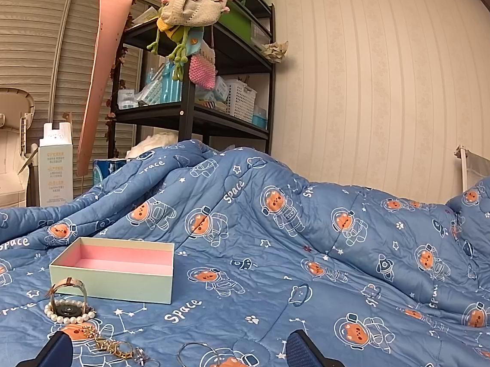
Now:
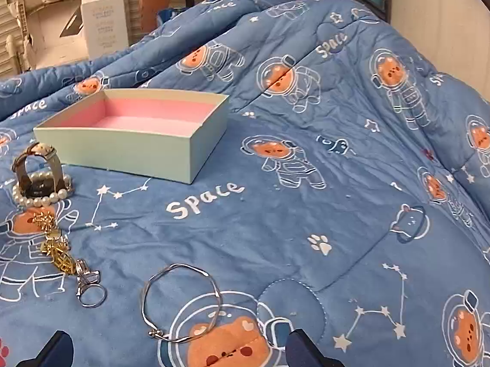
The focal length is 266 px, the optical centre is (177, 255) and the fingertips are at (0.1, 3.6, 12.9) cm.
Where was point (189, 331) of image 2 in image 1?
out of view
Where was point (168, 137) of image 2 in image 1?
[158, 277]
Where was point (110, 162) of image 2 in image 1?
[115, 294]
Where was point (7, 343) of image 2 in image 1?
out of view
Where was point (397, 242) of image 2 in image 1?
[294, 307]
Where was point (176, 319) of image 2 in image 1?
[200, 365]
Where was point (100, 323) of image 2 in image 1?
out of view
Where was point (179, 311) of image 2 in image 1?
[200, 361]
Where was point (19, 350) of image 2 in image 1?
out of view
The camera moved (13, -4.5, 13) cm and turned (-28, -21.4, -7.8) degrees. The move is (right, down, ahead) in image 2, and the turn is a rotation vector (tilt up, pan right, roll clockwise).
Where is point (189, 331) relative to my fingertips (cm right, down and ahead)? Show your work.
In image 1: out of view, so can't triangulate
Depth ≈ 15.0 cm
Right of the camera = (x − centre x) × depth ÷ focal length = (189 − 177) × 15.0 ÷ 266 = 0.7 cm
Down from the camera = (y − centre y) × depth ÷ focal length = (331 − 255) × 15.0 ÷ 266 = 4.3 cm
From the fingertips = (right, down, depth) − fingertips = (0.7, 4.3, 15.0) − (0.1, 3.6, 12.9) = (0.6, 0.7, 2.1) cm
Between the fingers? no
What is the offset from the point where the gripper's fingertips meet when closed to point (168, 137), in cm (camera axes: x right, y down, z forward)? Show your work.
In image 1: (158, 277)
Lens distortion: small
With the camera's turn undone = (158, 277) rotated by (28, 21.4, 7.8) degrees = (271, 141)
Disparity in x = 271 − 168 = 103 px
Pixels from centre = 271 − 177 = 94 px
Depth = (focal length × move right − pixels from centre × move ahead) ÷ disparity = (266 × 13 − 94 × 13) ÷ 103 = (3458 − 1222) ÷ 103 = 2236 ÷ 103 = 21.7 cm
Right of the camera ≈ -0.8 cm
Down from the camera ≈ -10.4 cm
From the fingertips = (right, down, depth) − fingertips = (-0.8, -10.4, 21.7) − (0.1, 3.6, 12.9) = (-0.9, -14.0, 8.8) cm
Between the fingers? no
